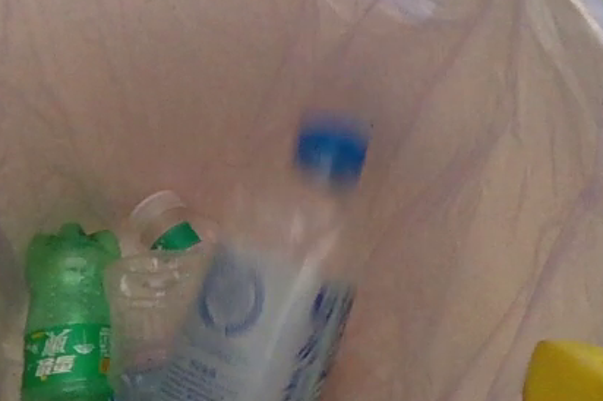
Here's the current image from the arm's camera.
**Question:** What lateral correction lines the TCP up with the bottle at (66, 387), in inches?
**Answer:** 3.6in left

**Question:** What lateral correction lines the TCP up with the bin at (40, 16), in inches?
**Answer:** 3.5in left

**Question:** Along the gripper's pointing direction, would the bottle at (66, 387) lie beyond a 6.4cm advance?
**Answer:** yes

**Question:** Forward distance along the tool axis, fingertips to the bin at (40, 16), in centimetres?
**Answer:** approximately 19.2cm

